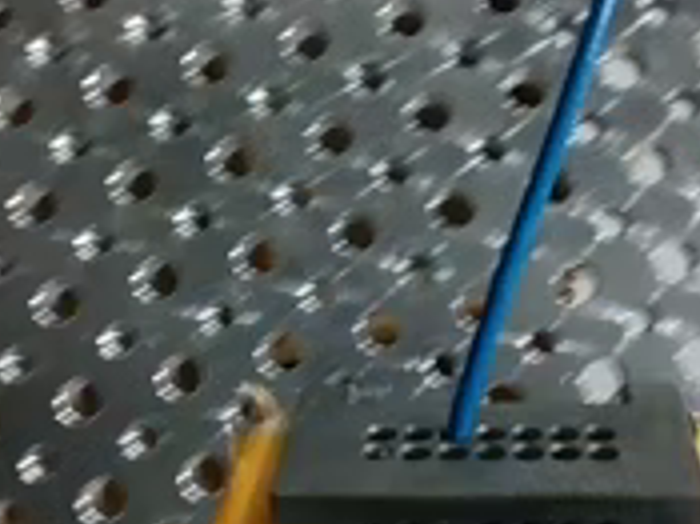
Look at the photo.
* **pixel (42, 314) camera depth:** 24 centimetres.
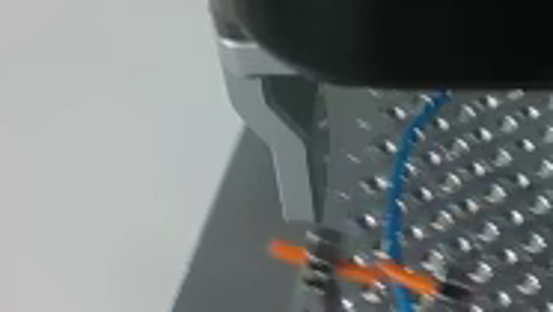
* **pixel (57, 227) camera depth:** 37 centimetres.
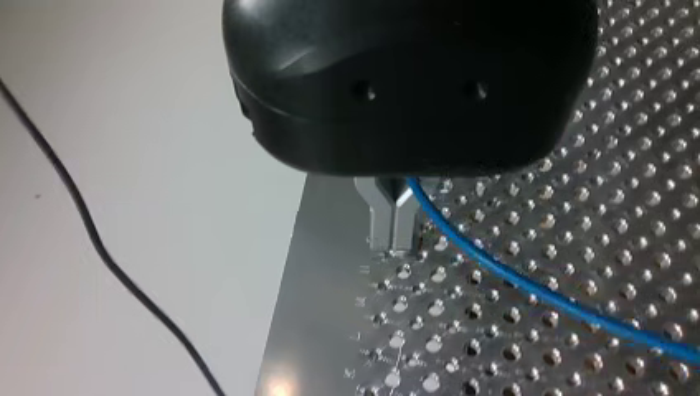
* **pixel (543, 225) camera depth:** 30 centimetres.
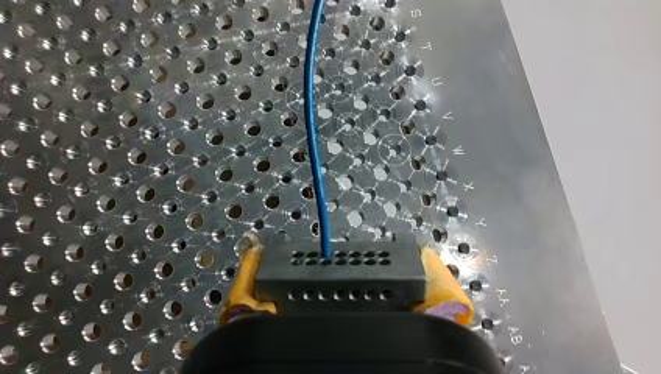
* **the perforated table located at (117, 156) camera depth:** 24 centimetres.
